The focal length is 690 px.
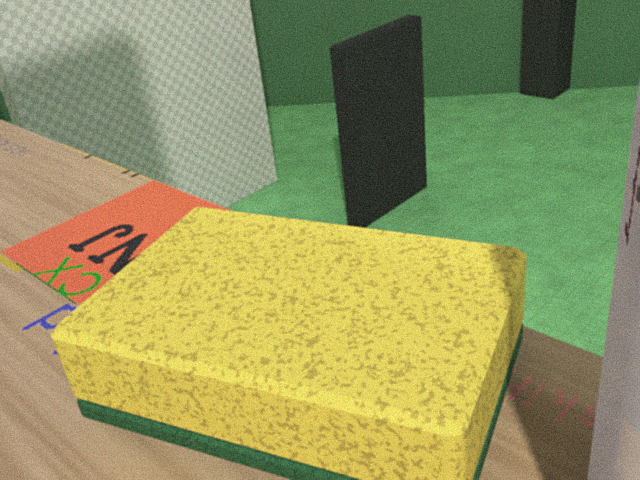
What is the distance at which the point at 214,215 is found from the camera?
0.686ft

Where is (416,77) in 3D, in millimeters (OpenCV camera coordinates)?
(205, -345, 1463)

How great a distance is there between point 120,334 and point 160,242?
4.2 centimetres

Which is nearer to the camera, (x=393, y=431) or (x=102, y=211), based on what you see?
(x=393, y=431)

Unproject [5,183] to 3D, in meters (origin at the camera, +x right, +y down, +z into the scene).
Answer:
(-0.148, -0.027, 0.324)

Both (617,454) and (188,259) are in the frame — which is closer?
(617,454)

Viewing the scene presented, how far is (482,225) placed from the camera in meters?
1.44

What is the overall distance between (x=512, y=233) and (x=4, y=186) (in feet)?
3.97

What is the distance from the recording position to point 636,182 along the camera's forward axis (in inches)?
3.48

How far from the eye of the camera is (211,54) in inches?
58.33

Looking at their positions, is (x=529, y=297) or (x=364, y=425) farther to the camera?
(x=529, y=297)

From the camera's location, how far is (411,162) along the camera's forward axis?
1539mm

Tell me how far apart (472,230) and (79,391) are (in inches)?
51.69

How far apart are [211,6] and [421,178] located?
595 millimetres

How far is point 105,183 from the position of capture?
311mm

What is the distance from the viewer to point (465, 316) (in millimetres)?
154

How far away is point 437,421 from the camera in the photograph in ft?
0.42
